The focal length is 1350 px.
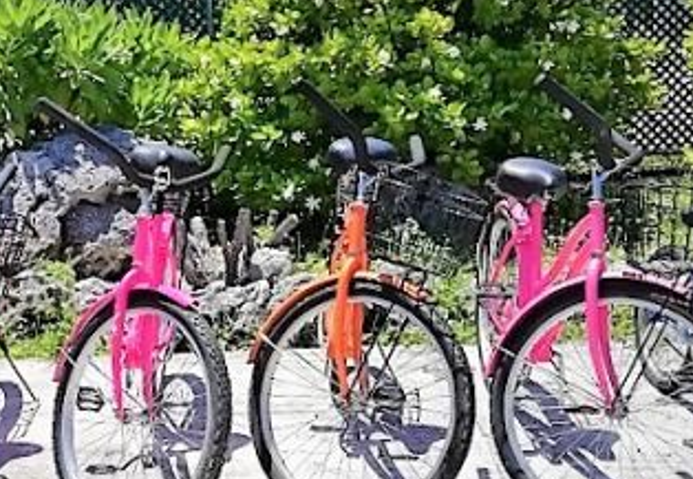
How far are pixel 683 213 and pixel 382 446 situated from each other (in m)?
1.26

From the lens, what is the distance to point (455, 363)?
3.86 meters

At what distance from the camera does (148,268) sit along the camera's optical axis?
12.8 feet

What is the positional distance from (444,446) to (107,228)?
3374 millimetres

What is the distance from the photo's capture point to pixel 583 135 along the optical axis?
7638mm

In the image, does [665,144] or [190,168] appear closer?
[190,168]

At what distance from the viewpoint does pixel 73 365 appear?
3.85 meters

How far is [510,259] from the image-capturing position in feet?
16.2

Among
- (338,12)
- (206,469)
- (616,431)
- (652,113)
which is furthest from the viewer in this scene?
(652,113)

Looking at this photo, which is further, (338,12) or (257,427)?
(338,12)

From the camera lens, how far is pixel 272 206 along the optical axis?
24.0 feet

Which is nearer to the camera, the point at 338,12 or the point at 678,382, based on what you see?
the point at 678,382

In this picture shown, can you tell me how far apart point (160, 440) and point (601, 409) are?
143cm

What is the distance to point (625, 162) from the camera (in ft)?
13.3

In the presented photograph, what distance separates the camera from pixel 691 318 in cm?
370

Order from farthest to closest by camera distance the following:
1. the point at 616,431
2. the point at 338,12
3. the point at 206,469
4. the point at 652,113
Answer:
1. the point at 652,113
2. the point at 338,12
3. the point at 616,431
4. the point at 206,469

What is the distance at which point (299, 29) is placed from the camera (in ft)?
24.0

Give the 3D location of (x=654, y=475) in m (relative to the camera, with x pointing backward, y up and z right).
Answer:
(-4.39, -0.75, 0.98)

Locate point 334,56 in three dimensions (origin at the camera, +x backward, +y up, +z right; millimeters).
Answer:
(-7068, 950, -66)

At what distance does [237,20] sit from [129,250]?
1500 millimetres

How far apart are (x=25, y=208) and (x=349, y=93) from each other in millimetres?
1780

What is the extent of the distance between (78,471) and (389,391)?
98 centimetres

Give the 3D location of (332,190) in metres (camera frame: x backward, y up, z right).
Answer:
(-7.28, 0.26, -0.08)
